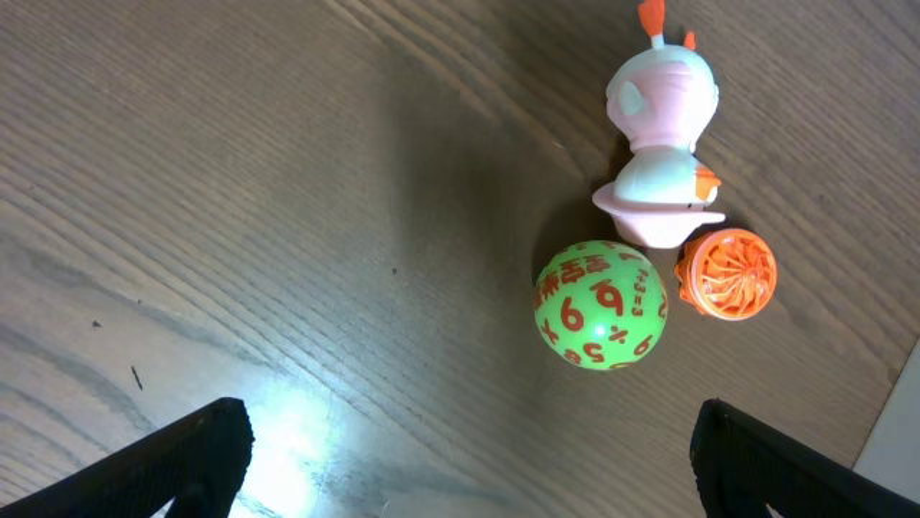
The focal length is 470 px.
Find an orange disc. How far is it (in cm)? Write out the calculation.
Location: (726, 266)
Endpoints: (676, 274), (775, 274)
Apparent size = 775 - 676 = 99 px
Real size: about 5.3 cm
Distance from the camera = focal length * real size / apparent size = 470 * 5.3 / 99 = 25.2 cm
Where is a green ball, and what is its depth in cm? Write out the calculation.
Location: (598, 294)
Endpoints: (535, 305), (667, 305)
Apparent size = 667 - 535 = 132 px
Real size: about 6.2 cm
Distance from the camera = focal length * real size / apparent size = 470 * 6.2 / 132 = 22.1 cm
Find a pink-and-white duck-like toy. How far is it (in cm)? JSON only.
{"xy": [663, 91], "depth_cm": 23.4}
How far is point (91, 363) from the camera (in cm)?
24.2
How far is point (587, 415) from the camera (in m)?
0.276
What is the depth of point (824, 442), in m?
0.296
